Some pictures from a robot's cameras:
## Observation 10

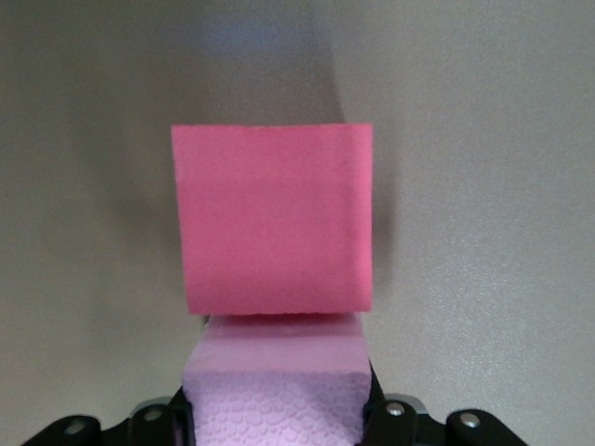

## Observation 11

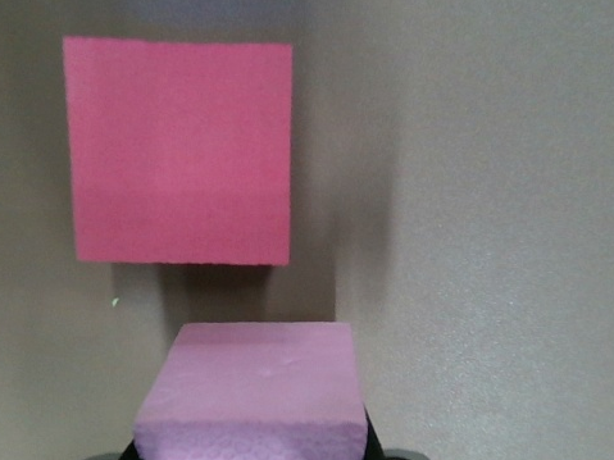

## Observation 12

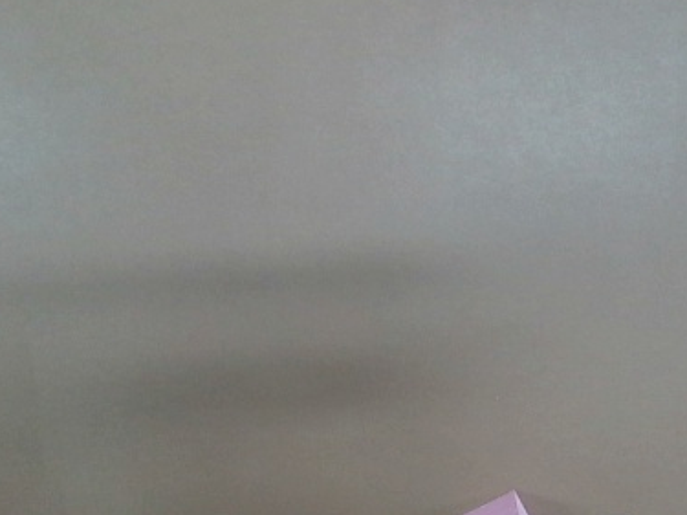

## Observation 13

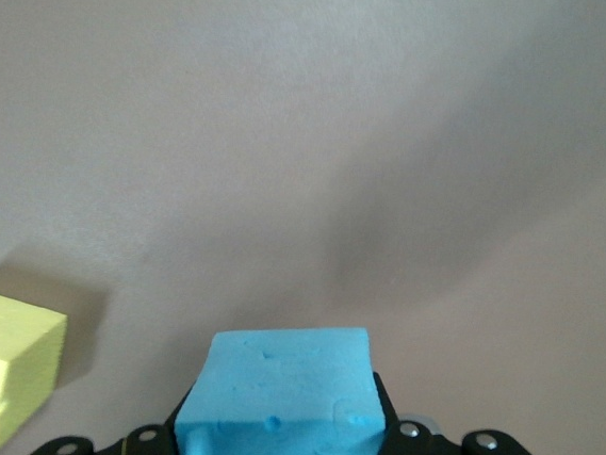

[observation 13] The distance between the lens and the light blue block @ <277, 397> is 119 millimeters.
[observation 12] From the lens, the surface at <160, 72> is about 614 millimeters away.
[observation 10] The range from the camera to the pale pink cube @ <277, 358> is 127 millimeters.
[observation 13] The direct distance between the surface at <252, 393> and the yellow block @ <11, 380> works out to 171 millimeters.
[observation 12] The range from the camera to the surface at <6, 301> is 656 millimeters.
